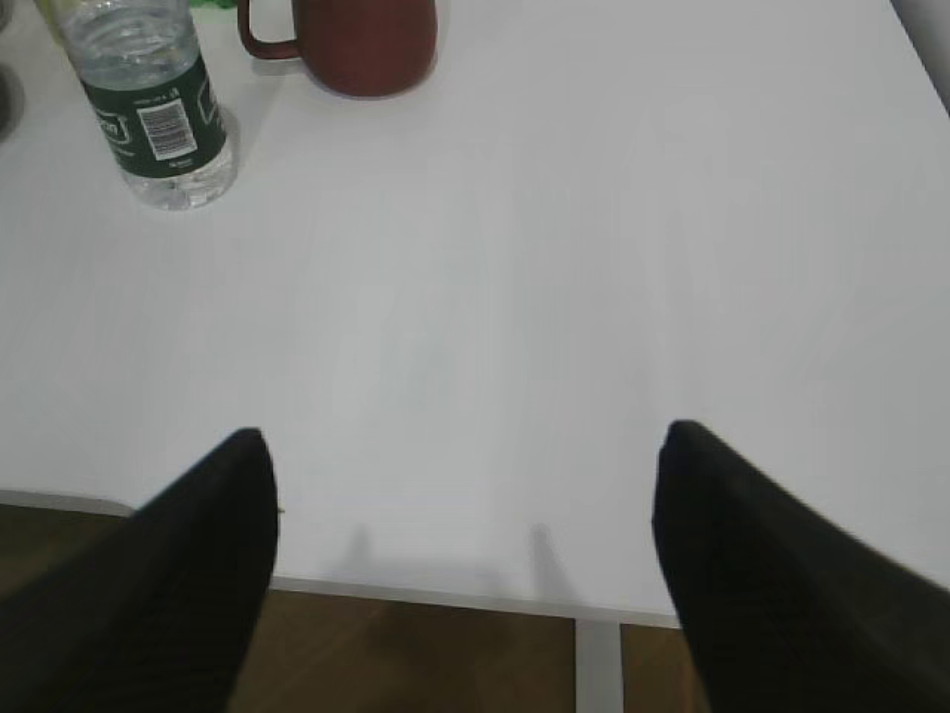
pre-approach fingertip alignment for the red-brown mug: 1.9 in left, then 1.9 in up.
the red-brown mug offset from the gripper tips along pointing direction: 11.9 in.
